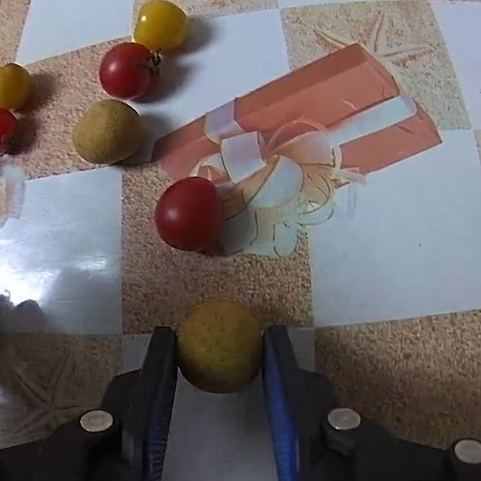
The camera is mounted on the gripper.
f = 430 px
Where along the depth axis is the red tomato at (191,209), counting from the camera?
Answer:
131 millimeters
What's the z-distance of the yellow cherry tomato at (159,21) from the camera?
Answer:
151 millimeters
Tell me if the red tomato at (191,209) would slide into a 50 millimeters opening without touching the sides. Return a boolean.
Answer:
true
